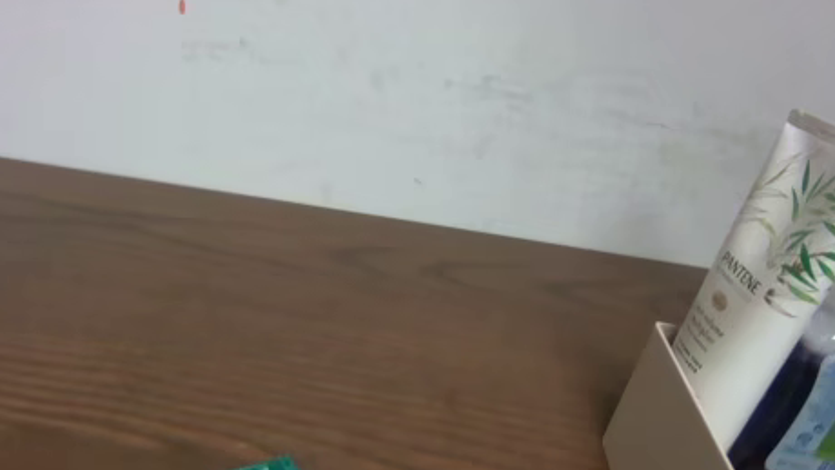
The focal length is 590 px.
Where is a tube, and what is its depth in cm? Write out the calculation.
Location: (832, 175)
Endpoints: (722, 246), (818, 305)
Apparent size = sqrt((818 - 722)^2 + (305 - 246)^2) = 113 px
Actual size: about 4.9 cm
Depth = focal length * actual size / apparent size = 590 * 4.9 / 113 = 25.6 cm
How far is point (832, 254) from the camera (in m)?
0.236
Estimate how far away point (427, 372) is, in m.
0.402
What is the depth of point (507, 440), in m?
0.360
